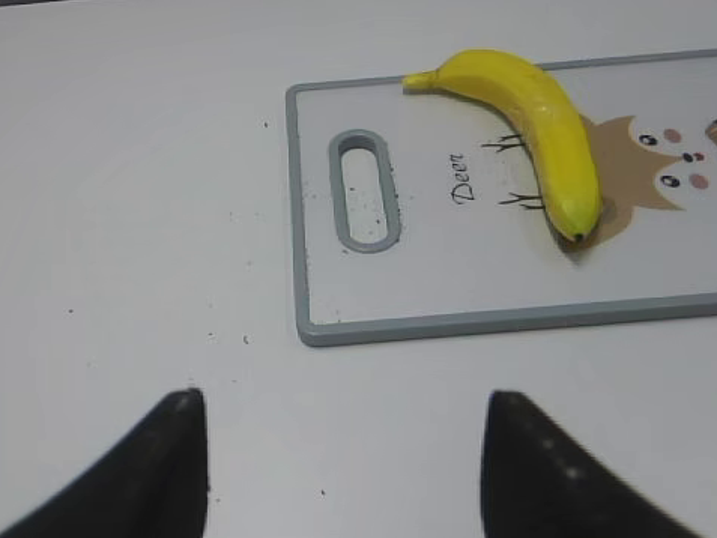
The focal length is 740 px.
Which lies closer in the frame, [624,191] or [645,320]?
[645,320]

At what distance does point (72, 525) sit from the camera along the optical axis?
0.257 feet

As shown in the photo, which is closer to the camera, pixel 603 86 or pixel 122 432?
pixel 122 432

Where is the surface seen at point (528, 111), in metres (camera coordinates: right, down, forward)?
(0.108, -0.100, 0.472)

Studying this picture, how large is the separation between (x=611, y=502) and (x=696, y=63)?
533mm

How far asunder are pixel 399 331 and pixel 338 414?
0.06 m

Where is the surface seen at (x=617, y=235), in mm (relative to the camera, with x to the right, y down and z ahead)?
(152, -20, 442)

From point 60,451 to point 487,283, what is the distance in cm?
24.2

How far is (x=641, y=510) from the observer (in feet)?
0.28

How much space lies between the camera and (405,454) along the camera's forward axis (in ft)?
1.19

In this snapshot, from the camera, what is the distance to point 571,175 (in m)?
0.43

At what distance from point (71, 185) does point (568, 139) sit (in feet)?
1.04

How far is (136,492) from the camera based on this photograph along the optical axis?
0.09 meters

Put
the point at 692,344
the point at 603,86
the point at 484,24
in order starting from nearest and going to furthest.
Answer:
the point at 692,344 < the point at 603,86 < the point at 484,24

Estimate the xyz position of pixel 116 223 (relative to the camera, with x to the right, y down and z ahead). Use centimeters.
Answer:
(-15.3, -2.9, 46.0)

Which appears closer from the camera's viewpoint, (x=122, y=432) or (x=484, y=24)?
(x=122, y=432)

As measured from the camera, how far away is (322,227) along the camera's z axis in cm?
45.1

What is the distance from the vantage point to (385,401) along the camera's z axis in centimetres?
38.1

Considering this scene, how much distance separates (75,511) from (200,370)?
0.32m

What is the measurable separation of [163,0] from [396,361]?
1.317ft

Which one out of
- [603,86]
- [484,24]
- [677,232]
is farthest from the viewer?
[484,24]

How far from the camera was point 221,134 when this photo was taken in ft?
1.68

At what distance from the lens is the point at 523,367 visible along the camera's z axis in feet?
1.29
